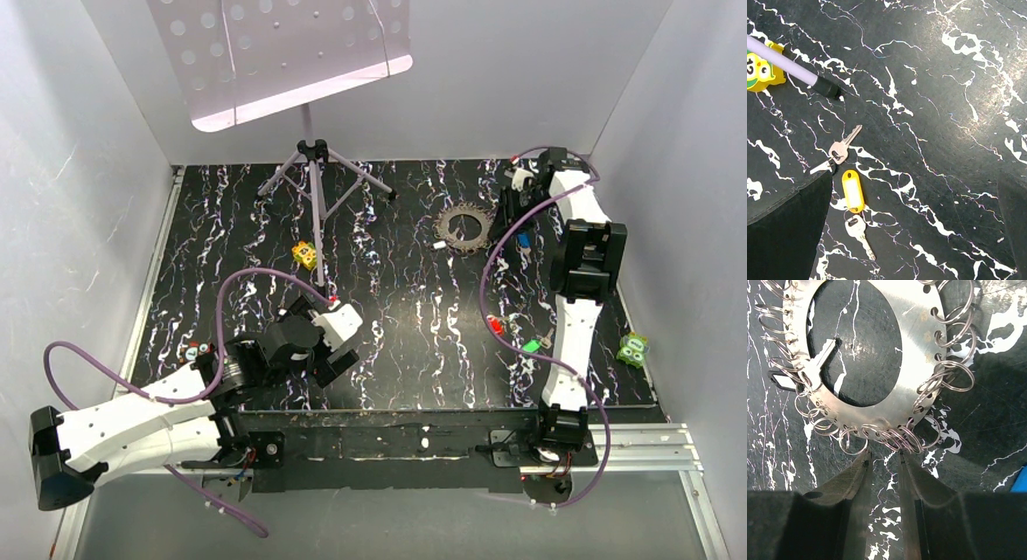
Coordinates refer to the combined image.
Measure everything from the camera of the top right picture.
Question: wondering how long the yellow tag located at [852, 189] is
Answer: approximately 2.0 inches

